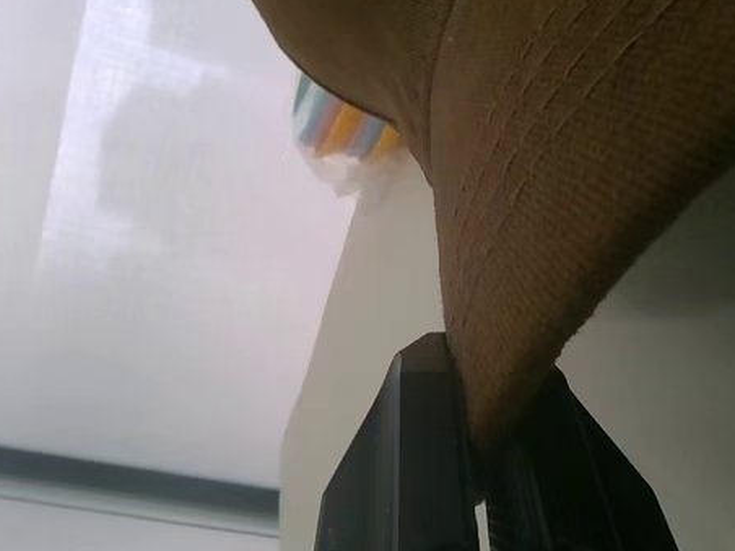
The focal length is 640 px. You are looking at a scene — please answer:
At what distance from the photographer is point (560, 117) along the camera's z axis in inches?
2.54

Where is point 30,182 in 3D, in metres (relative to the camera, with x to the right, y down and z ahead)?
(-0.359, -0.099, 0.707)

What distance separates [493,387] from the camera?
2.67 inches

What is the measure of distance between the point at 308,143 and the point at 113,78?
25.8 cm

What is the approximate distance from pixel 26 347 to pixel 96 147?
0.316m

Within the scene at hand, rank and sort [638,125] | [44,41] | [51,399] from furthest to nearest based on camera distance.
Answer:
[51,399]
[44,41]
[638,125]

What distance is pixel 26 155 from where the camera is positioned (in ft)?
2.250

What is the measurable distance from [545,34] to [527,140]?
0.012 metres

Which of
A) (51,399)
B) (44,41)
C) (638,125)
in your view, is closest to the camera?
(638,125)

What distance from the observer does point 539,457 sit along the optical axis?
0.065m

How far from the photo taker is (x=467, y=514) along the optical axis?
6.1 centimetres

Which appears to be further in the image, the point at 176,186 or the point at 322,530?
the point at 176,186

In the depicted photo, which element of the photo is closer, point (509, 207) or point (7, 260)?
point (509, 207)

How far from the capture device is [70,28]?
0.609 m

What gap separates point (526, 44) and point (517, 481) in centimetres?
4.9

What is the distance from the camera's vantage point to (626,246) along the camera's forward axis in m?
0.056

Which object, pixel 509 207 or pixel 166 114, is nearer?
pixel 509 207

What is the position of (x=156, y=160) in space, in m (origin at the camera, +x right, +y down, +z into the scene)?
(-0.224, -0.123, 0.707)

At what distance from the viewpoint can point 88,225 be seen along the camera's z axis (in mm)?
747

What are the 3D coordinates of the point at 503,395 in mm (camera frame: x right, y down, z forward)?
(14, 13, 67)

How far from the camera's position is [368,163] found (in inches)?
20.03

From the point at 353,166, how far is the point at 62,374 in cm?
57.9
